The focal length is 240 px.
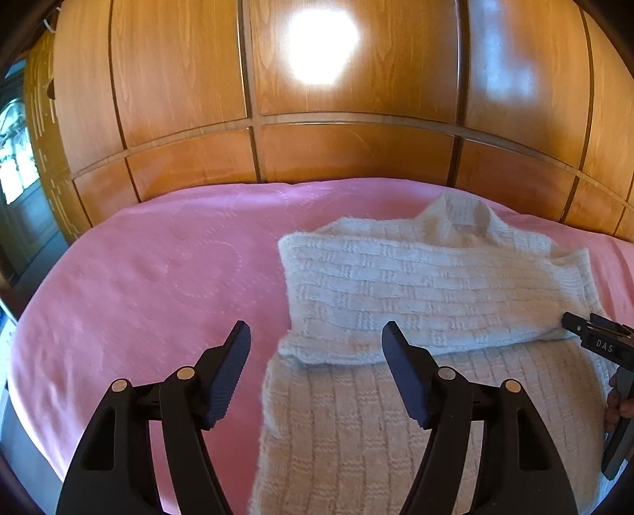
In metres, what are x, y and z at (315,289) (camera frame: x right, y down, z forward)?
(-0.002, 0.023, 0.212)

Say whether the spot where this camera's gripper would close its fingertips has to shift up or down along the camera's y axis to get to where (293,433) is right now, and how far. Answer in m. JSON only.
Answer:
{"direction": "down", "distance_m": 0.075}

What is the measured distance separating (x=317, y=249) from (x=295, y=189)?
0.195 meters

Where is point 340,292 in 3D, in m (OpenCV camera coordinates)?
(0.019, 0.026, 0.208)

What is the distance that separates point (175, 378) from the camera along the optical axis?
2.59 inches

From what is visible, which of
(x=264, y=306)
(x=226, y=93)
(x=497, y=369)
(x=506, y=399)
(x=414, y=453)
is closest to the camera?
(x=506, y=399)

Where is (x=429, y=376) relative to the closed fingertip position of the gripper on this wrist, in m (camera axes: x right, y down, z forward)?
(0.039, 0.004, -0.059)

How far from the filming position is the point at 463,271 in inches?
7.99

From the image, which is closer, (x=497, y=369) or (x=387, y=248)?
(x=497, y=369)

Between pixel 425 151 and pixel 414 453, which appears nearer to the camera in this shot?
pixel 414 453

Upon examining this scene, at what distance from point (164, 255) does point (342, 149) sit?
33.9cm

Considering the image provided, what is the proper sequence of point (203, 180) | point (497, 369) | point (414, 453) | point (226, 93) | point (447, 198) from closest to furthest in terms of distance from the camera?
point (414, 453) < point (497, 369) < point (447, 198) < point (226, 93) < point (203, 180)

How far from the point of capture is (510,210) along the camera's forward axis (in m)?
0.368

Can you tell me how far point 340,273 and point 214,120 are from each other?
0.389 meters

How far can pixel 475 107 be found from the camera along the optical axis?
30.7 cm

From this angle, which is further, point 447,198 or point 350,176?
point 350,176

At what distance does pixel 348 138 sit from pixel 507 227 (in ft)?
0.976

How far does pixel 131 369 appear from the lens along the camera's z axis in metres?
0.158

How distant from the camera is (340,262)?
22.8cm

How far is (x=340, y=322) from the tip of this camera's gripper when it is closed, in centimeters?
6.4

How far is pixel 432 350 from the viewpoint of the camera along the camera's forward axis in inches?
6.31

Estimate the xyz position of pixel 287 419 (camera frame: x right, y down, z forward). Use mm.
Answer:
(-20, 104, 136)

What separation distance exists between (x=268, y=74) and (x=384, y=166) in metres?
0.271

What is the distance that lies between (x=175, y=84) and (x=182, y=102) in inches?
1.83

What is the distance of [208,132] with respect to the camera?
0.395 metres

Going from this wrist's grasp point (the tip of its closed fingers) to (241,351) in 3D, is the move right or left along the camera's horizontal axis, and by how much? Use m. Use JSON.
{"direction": "left", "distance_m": 0.033}

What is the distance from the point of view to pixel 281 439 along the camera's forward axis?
0.125 meters
